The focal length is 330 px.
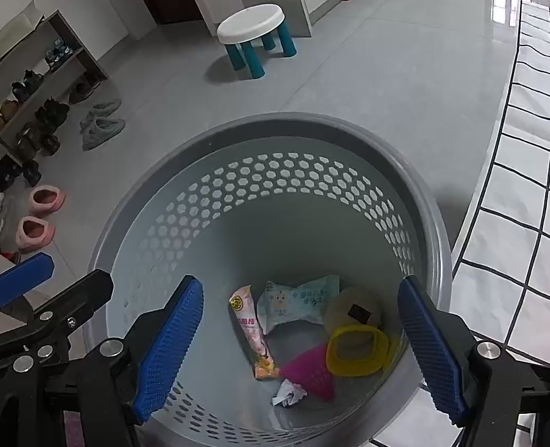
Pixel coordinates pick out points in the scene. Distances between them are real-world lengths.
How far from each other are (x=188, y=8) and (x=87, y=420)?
89.51 inches

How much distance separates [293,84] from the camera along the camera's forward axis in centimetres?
105.6

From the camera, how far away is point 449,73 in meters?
0.88

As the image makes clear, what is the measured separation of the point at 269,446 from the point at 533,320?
16.2cm

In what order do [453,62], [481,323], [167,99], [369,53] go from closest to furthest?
1. [481,323]
2. [453,62]
3. [369,53]
4. [167,99]

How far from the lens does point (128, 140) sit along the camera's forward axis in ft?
4.02

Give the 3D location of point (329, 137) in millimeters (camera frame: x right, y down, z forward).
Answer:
(41, -66, 243)

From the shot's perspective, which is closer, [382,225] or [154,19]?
[382,225]

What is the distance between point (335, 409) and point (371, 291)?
153 mm

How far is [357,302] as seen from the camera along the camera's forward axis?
1.235 ft

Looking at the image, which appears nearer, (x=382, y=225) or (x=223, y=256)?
(x=382, y=225)

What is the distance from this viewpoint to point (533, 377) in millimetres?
60

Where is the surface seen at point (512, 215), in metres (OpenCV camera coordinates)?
(0.151, -0.003, 0.171)

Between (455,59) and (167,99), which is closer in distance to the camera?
(455,59)

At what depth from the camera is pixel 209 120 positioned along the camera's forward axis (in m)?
1.10

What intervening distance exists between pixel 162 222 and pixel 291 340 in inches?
8.86

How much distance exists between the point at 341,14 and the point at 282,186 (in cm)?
133.9

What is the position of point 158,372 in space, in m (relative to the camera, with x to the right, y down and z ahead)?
(-0.032, 0.040, 0.078)

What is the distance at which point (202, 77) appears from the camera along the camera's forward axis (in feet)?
4.25

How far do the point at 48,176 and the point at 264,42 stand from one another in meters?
1.24

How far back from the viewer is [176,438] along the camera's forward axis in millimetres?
158

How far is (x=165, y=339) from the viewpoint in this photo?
86 mm

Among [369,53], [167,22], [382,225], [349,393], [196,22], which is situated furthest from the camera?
[167,22]
